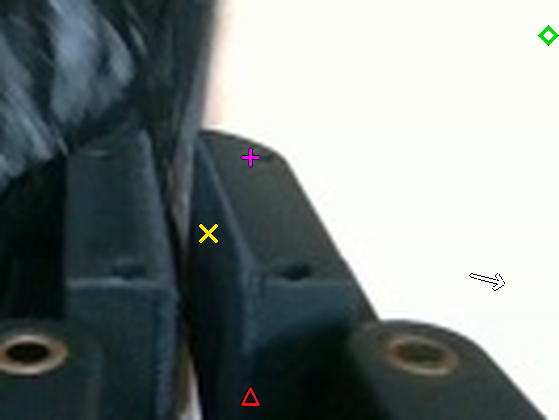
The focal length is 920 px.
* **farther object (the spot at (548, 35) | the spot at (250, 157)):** the spot at (548, 35)
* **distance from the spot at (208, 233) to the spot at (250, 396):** 0.02m
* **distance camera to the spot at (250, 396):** 0.08m
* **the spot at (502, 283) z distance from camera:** 0.13m
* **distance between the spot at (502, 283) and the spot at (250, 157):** 0.05m
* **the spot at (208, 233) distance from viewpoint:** 0.09m
